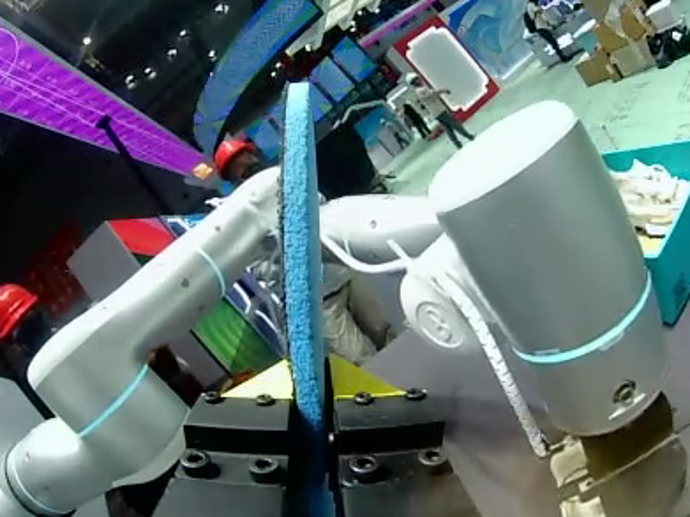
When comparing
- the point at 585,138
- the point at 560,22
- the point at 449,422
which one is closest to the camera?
the point at 585,138

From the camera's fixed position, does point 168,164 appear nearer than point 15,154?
No

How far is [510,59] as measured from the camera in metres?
6.891

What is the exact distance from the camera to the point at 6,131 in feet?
14.721

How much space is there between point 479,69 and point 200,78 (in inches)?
251.15

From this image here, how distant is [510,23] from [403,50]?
2653 mm

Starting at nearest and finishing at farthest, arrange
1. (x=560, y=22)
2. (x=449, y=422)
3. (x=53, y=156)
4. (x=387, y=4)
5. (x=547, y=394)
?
(x=547, y=394), (x=449, y=422), (x=560, y=22), (x=53, y=156), (x=387, y=4)

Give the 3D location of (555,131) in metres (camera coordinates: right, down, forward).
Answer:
(0.094, -0.053, 0.139)

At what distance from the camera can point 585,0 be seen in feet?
9.016

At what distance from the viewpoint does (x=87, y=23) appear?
4280mm

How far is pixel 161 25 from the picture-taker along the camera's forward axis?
5.556 m

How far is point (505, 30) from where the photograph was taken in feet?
21.870

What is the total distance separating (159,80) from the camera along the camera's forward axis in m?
6.867

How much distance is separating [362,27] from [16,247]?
902.1 centimetres

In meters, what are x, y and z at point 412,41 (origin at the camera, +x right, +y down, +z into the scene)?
(1.572, -4.719, 7.152)

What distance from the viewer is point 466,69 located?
7.056m

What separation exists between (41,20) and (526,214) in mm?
6904

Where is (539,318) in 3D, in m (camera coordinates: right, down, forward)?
(0.094, 0.031, 0.162)

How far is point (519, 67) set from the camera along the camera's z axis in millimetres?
6854

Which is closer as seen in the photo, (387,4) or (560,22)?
(560,22)

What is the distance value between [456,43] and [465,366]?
814.2 centimetres

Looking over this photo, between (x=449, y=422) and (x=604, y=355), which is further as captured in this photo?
(x=449, y=422)

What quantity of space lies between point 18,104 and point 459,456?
7.630m
